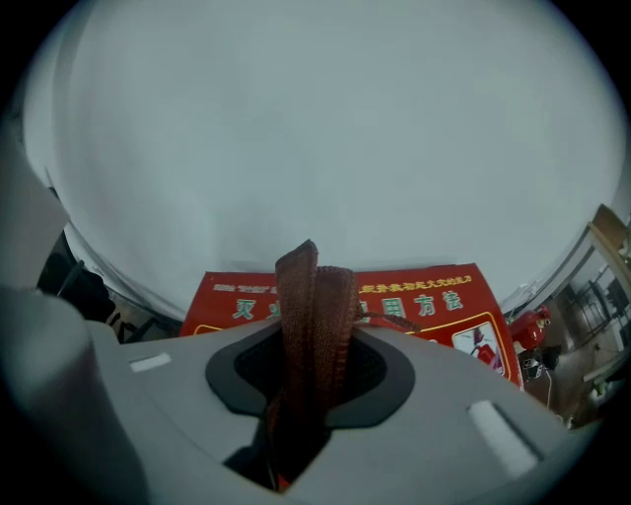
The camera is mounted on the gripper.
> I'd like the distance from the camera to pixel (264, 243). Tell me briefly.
The distance from the camera to pixel (264, 243) is 0.207 meters.
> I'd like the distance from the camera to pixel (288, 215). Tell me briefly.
The distance from the camera to pixel (288, 215) is 0.195 meters.
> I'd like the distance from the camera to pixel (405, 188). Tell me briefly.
The distance from the camera to pixel (405, 188) is 0.175 meters.
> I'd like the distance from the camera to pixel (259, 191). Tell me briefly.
The distance from the camera to pixel (259, 191) is 0.187 meters.
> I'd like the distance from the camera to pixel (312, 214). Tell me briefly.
The distance from the camera to pixel (312, 214) is 0.193 meters.
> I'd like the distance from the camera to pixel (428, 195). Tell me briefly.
The distance from the camera to pixel (428, 195) is 0.175 meters.
